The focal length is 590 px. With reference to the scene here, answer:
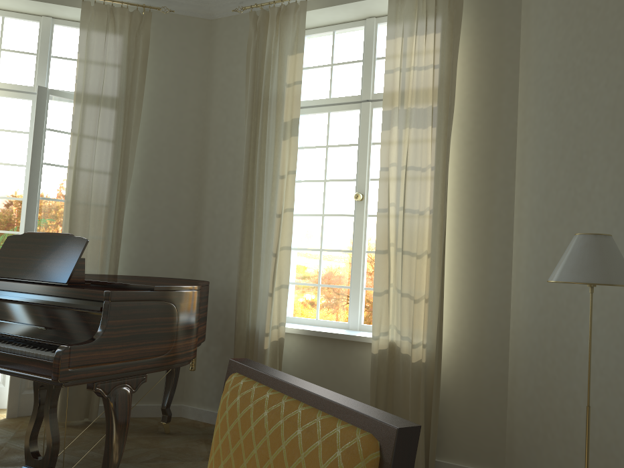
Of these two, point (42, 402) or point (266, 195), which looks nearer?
point (42, 402)

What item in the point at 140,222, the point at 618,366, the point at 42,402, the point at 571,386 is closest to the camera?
the point at 618,366

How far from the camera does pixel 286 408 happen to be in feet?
3.75

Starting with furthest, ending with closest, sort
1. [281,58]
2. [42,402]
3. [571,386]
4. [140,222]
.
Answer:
[140,222], [281,58], [42,402], [571,386]

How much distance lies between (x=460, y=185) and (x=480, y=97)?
24.3 inches

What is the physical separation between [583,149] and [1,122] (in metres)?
4.59

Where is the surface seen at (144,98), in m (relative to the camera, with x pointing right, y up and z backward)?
(-1.44, 1.17, -5.13)

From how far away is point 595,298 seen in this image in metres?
3.09

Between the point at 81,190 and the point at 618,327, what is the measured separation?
3915mm

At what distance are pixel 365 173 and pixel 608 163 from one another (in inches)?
78.9

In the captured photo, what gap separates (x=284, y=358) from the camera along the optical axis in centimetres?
464

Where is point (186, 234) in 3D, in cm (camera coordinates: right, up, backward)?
(-109, 0, -518)

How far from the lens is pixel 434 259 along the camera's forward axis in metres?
3.93

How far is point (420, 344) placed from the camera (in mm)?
3896

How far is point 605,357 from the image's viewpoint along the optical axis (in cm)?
299

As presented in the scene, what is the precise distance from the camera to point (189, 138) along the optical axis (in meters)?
5.22

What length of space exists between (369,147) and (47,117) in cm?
268

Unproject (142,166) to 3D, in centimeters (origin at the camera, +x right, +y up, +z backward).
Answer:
(-145, 58, -511)

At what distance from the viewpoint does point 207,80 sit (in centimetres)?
527

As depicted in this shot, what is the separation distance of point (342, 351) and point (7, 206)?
10.2 feet

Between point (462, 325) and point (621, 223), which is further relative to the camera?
point (462, 325)

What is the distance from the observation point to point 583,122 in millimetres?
3269

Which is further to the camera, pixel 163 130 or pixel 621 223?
pixel 163 130
